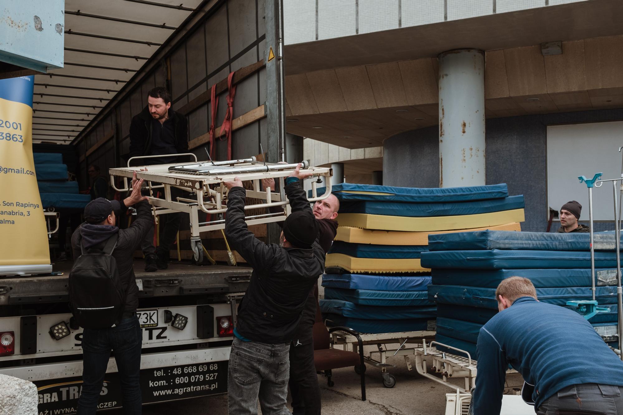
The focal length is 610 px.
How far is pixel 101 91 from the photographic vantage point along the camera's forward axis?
29.9ft

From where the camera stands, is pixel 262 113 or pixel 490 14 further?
pixel 490 14

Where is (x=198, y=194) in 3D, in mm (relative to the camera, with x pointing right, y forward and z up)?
(-614, 3287, 71)

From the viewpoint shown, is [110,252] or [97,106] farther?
[97,106]

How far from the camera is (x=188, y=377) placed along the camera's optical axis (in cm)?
404

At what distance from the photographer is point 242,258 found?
510cm

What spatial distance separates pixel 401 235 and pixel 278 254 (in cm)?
349

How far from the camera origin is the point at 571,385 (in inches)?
99.4

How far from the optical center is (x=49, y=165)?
778cm

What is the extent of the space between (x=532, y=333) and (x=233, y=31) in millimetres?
3841

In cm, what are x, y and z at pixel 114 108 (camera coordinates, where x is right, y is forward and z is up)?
(-316, 972, 159)

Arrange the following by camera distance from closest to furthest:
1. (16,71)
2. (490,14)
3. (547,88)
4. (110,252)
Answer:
(16,71), (110,252), (490,14), (547,88)

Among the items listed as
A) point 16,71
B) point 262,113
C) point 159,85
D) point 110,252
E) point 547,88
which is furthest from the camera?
point 547,88

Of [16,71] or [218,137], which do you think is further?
[218,137]

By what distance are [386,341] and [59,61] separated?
4.48 m

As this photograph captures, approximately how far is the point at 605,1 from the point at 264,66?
6377 mm

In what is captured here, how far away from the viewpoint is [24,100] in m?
3.86

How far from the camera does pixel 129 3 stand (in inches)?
234

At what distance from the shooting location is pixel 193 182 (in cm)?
340

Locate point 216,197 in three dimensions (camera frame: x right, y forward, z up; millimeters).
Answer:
(-541, 3461, 55)

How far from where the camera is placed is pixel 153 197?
4.61 meters

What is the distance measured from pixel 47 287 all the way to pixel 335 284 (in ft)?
11.6

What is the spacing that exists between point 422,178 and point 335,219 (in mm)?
9006
